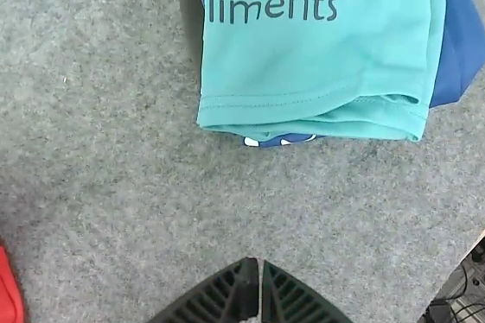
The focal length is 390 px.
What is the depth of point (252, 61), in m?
0.225
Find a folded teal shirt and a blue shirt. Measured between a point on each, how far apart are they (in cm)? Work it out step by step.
Folded teal shirt: at (319, 68), depth ≈ 22.0 cm
Blue shirt: at (462, 41), depth ≈ 21.6 cm
Difference across the image ≈ 8.0 cm
Depth difference = 22.0 - 21.6 = 0.4 cm
Straight-line distance = √(difference across the image² + depth difference²) = √(8.0² + 0.4²) = 8.0 cm
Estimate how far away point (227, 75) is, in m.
0.228
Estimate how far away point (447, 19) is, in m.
0.216
